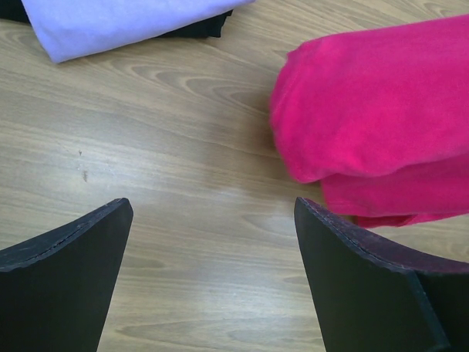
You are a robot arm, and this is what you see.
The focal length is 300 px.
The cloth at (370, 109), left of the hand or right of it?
Right.
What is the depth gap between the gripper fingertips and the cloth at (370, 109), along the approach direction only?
9.0 cm.
